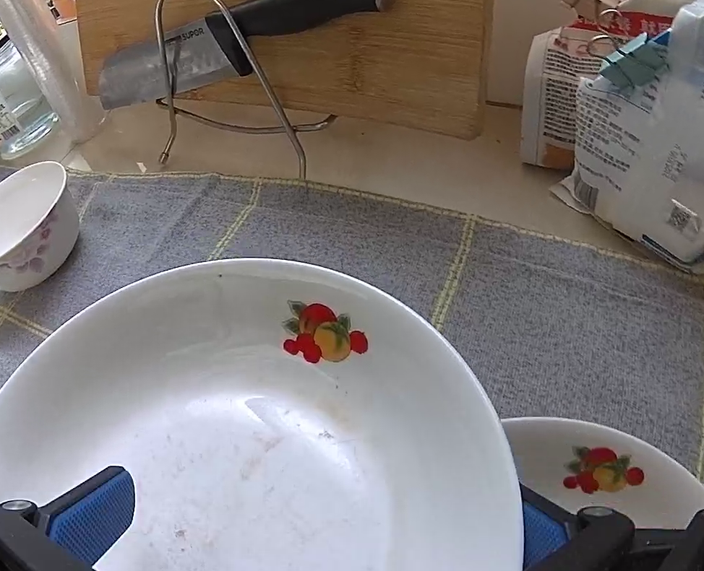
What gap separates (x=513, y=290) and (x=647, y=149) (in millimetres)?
105

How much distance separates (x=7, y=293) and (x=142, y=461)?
0.30m

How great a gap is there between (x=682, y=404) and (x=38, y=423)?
0.27m

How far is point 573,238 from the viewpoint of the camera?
29.2 cm

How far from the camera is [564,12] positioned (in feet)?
0.99

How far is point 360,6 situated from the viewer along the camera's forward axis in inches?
9.96

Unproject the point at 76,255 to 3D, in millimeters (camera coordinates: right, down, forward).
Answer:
(-207, -27, 371)

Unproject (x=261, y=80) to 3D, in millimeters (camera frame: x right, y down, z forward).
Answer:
(-54, -129, 316)

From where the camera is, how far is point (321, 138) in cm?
39.2

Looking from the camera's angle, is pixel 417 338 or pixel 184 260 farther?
pixel 184 260

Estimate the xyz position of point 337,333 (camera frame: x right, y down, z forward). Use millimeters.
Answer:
(-4, 14, 155)

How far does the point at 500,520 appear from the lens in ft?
0.34

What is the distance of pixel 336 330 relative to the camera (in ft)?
0.51

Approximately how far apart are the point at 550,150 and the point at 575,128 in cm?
4.6

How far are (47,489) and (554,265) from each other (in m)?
0.26

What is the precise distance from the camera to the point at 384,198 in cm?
33.1

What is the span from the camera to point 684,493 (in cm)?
15.8

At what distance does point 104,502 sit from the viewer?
0.10 m

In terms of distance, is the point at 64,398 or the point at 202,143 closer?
the point at 64,398

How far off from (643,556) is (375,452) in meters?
0.08

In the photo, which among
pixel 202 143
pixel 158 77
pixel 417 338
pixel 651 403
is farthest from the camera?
pixel 202 143

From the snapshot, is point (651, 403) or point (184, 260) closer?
point (651, 403)

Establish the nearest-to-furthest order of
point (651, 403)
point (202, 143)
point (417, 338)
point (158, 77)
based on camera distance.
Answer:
point (417, 338) → point (651, 403) → point (158, 77) → point (202, 143)
